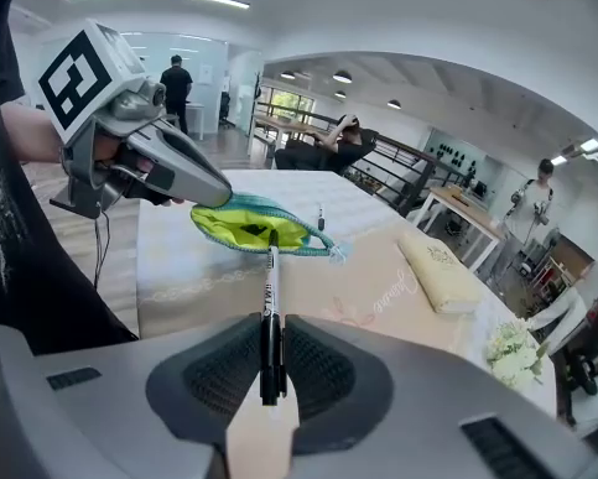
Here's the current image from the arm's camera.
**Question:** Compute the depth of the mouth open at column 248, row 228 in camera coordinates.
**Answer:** The camera is 19.1 cm from the mouth open at column 248, row 228.

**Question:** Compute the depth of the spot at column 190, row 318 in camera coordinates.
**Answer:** The camera is 20.7 cm from the spot at column 190, row 318.

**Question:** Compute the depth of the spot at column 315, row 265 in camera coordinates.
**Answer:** The camera is 35.6 cm from the spot at column 315, row 265.

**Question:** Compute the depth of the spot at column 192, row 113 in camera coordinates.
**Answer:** The camera is 328.8 cm from the spot at column 192, row 113.

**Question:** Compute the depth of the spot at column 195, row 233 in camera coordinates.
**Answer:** The camera is 32.1 cm from the spot at column 195, row 233.

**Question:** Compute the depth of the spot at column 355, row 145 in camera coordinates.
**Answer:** The camera is 176.2 cm from the spot at column 355, row 145.

